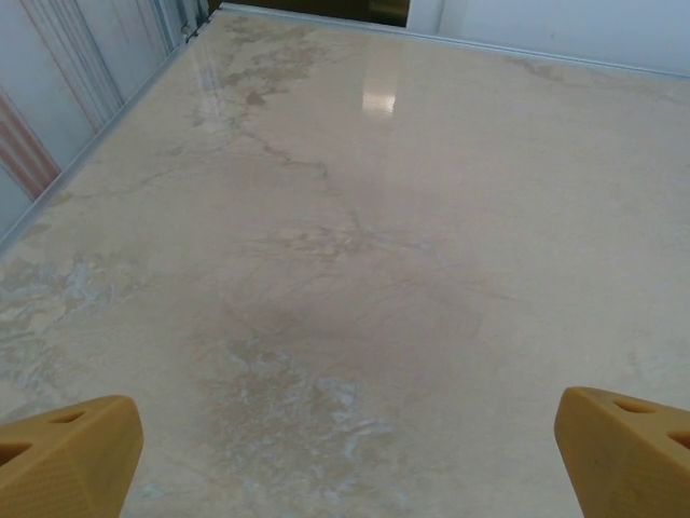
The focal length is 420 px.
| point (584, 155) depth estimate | 31.6 centimeters |
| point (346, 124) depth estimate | 33.1 centimeters |
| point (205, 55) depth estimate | 38.5 centimeters |
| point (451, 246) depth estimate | 26.4 centimeters |
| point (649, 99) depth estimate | 35.9 centimeters |
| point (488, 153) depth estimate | 31.5 centimeters |
